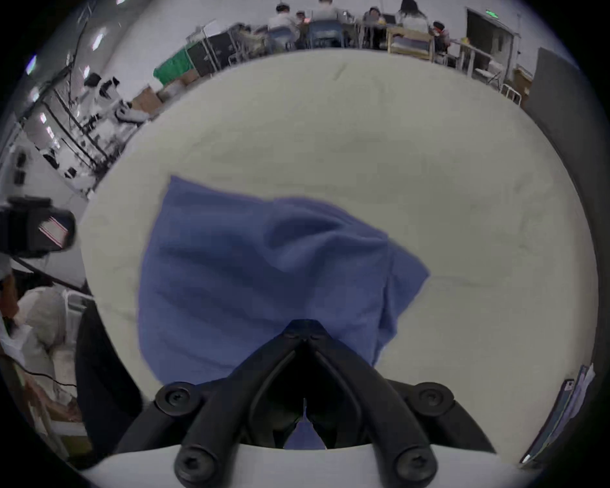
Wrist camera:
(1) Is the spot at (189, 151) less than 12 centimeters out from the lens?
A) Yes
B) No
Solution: B
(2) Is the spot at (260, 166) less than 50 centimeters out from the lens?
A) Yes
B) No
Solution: A
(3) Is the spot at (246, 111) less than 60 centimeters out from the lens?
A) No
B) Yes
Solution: B
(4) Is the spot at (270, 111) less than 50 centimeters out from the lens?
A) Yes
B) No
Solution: A
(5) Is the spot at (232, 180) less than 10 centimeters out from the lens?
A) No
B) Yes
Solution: A
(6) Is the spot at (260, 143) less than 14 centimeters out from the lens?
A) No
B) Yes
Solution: A
